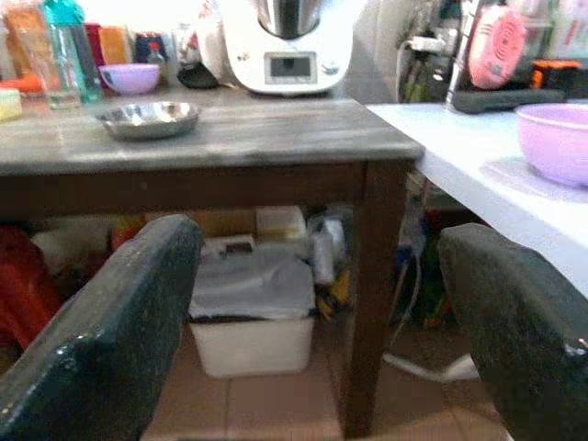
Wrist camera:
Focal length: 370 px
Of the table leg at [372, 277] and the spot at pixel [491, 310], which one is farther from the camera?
The table leg at [372, 277] is the farther one.
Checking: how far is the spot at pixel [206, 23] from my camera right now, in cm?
About 96.9 cm.
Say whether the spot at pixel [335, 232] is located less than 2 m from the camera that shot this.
yes
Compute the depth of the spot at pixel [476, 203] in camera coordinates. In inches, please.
Maybe 15.8 in.
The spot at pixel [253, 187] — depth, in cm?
About 53.3 cm.
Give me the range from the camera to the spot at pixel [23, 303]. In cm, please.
Roughly 74.3 cm from the viewpoint.
